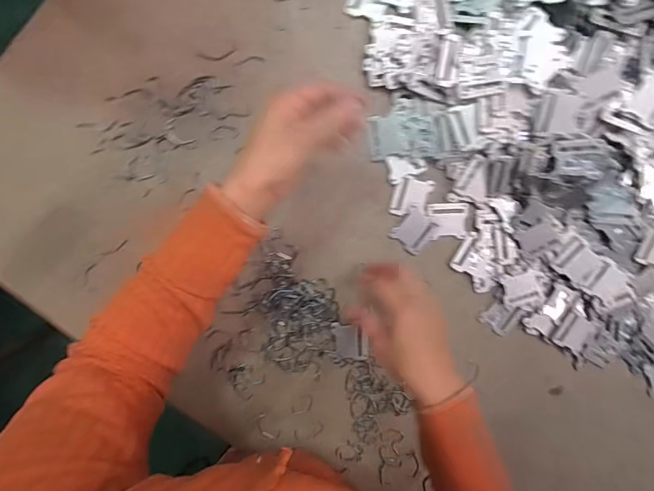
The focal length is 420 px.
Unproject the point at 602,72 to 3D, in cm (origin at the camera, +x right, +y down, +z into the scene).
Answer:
(29.4, -18.5, 44.4)

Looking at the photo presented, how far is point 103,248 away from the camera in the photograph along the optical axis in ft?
1.560

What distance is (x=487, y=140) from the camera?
1.501 ft

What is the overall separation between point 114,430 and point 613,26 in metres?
0.574

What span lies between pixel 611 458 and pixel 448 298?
35.7cm

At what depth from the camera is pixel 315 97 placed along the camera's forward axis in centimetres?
34.3

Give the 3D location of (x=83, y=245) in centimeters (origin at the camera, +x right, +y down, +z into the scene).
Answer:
(-27.7, 0.0, 47.3)

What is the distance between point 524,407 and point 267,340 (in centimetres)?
35.9

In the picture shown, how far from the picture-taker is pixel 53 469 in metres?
0.216

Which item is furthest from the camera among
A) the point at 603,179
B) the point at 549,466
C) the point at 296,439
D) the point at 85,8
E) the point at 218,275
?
the point at 549,466

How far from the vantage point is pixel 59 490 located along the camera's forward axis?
20.4 centimetres

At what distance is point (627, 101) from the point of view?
1.470ft

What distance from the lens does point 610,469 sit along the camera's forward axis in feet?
1.953

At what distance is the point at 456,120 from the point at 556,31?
0.415ft

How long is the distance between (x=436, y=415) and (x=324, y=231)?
23.5 centimetres

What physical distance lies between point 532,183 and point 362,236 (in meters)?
0.208

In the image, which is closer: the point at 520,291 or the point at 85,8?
the point at 85,8

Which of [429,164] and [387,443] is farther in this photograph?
[387,443]

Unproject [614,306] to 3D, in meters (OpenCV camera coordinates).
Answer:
(0.363, 0.077, 0.524)

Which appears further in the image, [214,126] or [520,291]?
[520,291]

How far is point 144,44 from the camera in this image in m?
0.440

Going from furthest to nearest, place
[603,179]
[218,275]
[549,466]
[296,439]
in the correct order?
[549,466], [296,439], [603,179], [218,275]

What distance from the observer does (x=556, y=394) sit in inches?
22.27
